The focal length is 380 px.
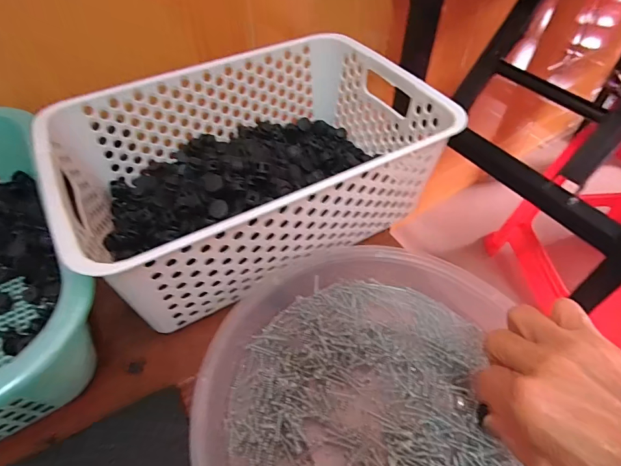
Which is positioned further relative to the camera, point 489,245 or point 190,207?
point 489,245

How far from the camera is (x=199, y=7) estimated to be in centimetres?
41.8

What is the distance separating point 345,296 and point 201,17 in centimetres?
34.6

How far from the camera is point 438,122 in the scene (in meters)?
0.335

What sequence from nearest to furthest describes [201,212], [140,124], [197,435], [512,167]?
[197,435] → [201,212] → [140,124] → [512,167]

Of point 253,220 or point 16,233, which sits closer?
point 253,220

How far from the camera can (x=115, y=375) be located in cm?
28.7

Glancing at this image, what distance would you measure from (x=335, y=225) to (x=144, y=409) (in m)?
0.192

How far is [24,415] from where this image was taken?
24.4 cm

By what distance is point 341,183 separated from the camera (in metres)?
0.277

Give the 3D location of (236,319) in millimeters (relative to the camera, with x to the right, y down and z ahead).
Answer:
(-54, 63, 278)

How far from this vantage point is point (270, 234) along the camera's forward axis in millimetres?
272

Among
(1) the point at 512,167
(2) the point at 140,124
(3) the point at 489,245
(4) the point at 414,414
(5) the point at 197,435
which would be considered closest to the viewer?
(5) the point at 197,435

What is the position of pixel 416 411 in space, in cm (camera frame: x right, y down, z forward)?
(7.3, 12.4, 26.8)

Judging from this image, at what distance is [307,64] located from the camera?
0.426m

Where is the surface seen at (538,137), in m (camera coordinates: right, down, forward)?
(0.729, -0.307, 1.247)

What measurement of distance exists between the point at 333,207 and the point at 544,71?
1369 mm

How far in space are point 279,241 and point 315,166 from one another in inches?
5.47

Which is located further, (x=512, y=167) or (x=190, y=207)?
(x=512, y=167)

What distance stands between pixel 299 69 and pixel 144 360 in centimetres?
33.0

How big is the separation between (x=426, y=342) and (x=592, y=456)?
0.410 feet

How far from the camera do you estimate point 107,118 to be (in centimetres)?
35.4

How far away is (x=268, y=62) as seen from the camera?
0.403 m
